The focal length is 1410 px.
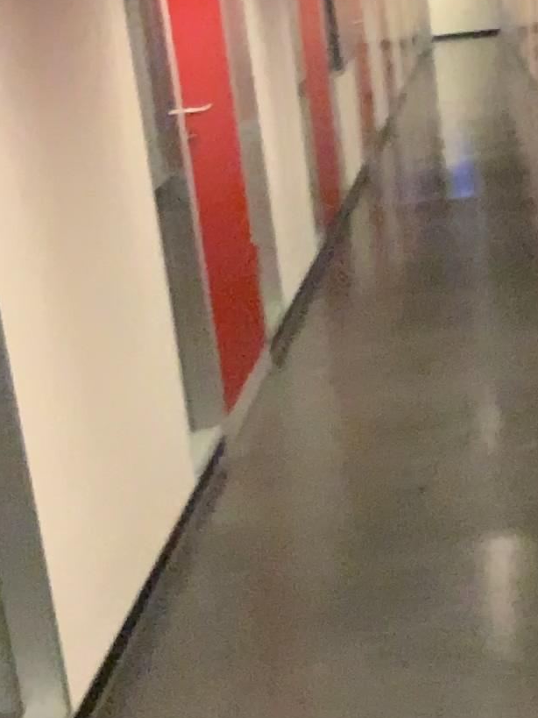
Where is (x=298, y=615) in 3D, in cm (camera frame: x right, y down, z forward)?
(7, 59, 324)

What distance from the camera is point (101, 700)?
2.97 m

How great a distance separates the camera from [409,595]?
3.24m

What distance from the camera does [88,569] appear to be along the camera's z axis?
9.85ft

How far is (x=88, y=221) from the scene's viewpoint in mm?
3184

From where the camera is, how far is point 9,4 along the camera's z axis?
276cm

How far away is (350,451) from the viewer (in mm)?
4235

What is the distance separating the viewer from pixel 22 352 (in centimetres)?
267

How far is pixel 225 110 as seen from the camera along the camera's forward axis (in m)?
4.84

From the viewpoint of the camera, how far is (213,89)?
4685 mm
